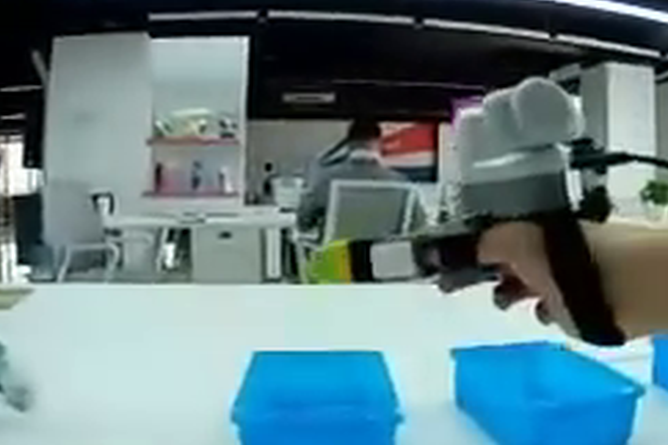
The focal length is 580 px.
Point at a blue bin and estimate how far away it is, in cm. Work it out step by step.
Pixel: (318, 421)
Edges: (233, 421), (398, 421)
Span in the image = 398 − 233 = 165 px
Actual span ≈ 11.6 cm
Depth = focal length × actual span ÷ span in the image = 580 × 11.6 ÷ 165 = 40.8 cm
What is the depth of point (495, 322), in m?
0.880
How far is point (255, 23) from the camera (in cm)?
452.8
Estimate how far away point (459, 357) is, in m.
0.541
